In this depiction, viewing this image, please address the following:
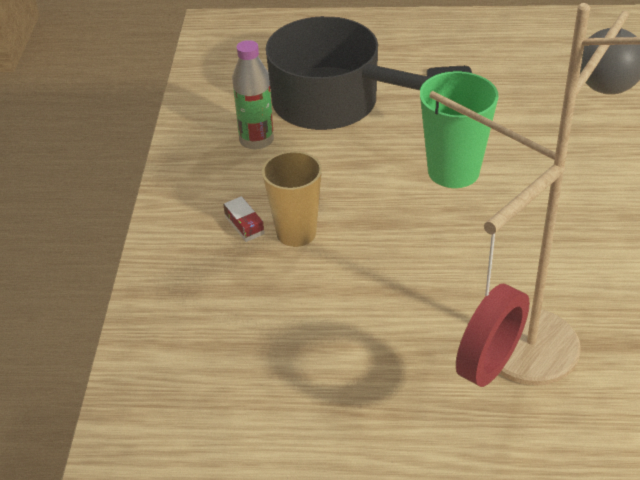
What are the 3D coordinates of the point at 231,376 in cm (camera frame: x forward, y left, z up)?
(121.6, 10.4, -16.1)

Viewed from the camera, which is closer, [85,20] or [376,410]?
[376,410]

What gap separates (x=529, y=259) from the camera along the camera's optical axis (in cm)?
133.9

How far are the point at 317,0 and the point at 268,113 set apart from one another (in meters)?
2.211

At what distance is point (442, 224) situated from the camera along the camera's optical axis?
1.394m

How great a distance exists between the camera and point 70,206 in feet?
9.375

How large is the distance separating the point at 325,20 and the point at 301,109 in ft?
0.562

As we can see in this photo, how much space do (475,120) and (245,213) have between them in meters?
0.402

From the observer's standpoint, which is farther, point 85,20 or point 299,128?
point 85,20

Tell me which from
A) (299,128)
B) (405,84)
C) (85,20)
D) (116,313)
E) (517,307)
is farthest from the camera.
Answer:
(85,20)

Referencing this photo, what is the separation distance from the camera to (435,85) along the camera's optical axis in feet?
3.787

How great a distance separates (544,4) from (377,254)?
2.430m

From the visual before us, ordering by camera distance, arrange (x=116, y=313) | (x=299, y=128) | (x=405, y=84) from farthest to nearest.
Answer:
(x=299, y=128)
(x=405, y=84)
(x=116, y=313)

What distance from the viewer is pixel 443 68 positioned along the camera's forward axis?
5.407 ft

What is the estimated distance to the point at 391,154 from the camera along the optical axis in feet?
4.945

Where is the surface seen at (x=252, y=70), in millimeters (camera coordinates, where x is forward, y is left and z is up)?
(1443, 95, 237)

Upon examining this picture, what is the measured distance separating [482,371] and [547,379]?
18.5cm

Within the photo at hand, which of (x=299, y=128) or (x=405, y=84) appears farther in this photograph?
(x=299, y=128)

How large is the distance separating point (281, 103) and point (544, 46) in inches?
18.28

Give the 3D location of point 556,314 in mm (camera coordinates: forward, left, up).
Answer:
(1268, -291, -92)

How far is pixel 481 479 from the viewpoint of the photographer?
1101 mm

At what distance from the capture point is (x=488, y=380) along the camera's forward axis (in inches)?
41.63

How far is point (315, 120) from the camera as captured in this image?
5.067 feet
